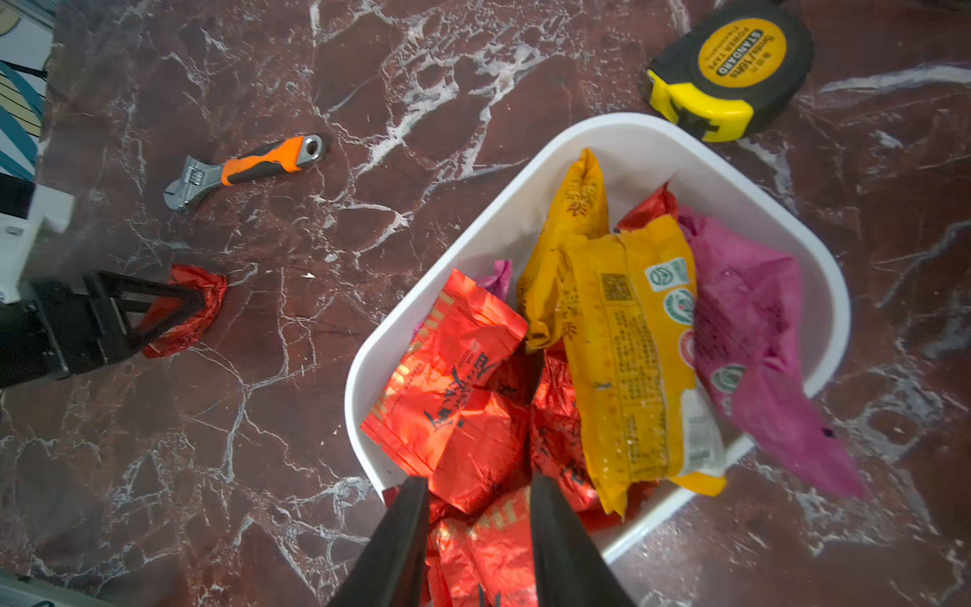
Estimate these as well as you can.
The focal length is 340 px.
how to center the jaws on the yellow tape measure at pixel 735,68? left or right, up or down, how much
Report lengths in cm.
14.5 centimeters to the right, then 11.1 centimeters up.

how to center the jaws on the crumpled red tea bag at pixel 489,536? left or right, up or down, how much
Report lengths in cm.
0.5 centimeters to the right, then 6.5 centimeters down.

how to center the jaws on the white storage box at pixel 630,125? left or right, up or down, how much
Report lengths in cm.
7.9 centimeters to the right, then 8.4 centimeters up.

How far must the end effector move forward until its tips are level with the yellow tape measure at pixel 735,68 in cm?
16.7 centimeters.

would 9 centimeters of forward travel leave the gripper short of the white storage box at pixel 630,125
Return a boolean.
True

